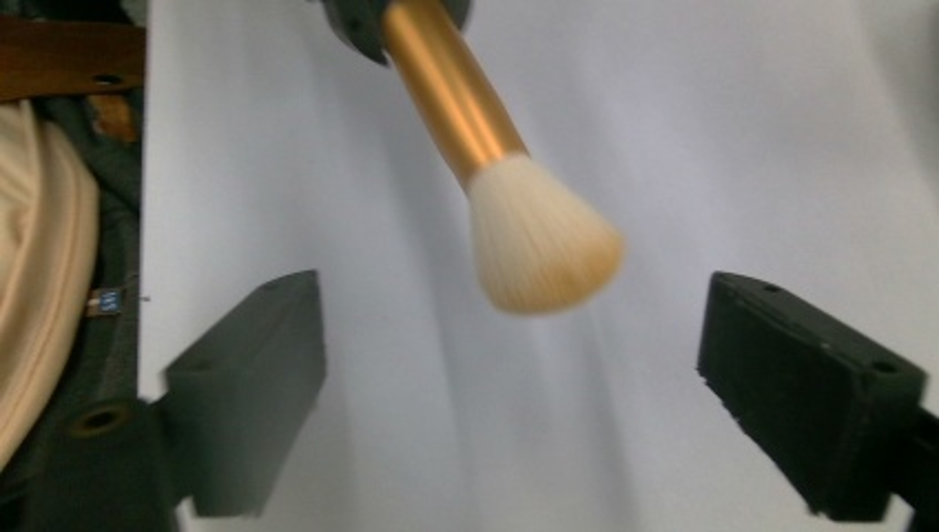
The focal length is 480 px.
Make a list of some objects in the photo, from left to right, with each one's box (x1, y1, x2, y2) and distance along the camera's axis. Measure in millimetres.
brown leather strap: [0, 18, 146, 102], 282 mm
beige fabric bag: [0, 100, 97, 470], 235 mm

